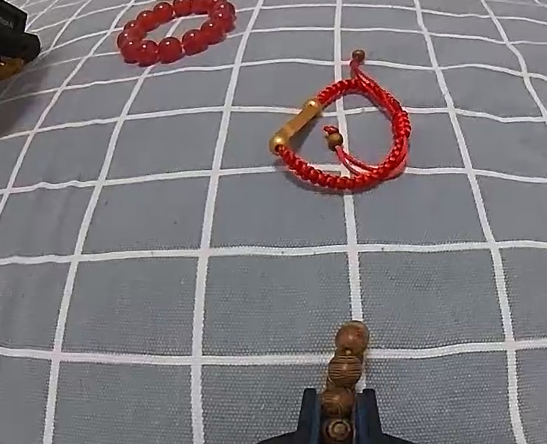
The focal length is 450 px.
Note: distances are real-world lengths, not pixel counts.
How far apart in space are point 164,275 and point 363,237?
0.225ft

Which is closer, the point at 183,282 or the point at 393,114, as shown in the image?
the point at 183,282

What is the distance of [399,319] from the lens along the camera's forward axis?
0.435ft

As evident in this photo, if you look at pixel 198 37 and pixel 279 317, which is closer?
pixel 279 317

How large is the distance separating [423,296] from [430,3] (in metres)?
0.223

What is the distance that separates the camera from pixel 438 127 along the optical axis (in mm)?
183

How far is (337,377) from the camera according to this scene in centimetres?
11.7

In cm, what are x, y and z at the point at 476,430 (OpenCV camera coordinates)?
(5.7, 5.8, 10.9)

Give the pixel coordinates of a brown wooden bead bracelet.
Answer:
(347, 362)

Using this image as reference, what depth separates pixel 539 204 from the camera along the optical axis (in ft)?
0.508

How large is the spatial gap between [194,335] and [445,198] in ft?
0.333

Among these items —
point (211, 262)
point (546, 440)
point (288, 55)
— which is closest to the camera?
point (546, 440)

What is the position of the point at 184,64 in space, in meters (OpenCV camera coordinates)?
(-0.048, -0.083, 0.226)

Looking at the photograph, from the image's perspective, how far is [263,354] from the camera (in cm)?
13.0

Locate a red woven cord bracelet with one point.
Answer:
(346, 130)

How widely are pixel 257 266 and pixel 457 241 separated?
6.9 cm

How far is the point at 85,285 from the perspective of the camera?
14.9cm

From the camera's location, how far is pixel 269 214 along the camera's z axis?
6.31 inches

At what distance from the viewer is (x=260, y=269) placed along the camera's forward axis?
0.483ft
